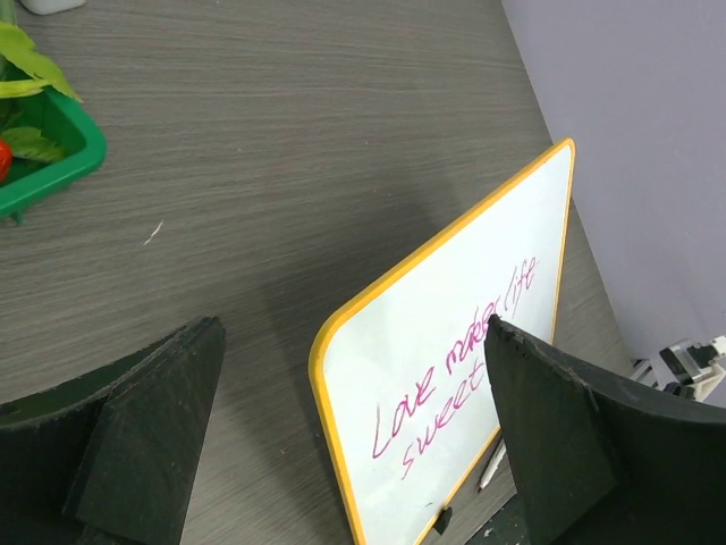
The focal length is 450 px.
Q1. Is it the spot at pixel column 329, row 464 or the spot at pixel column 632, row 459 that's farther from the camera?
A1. The spot at pixel column 329, row 464

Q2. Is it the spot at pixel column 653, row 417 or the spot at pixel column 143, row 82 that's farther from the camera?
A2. The spot at pixel column 143, row 82

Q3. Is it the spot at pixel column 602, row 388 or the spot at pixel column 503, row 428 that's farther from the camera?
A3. The spot at pixel column 503, row 428

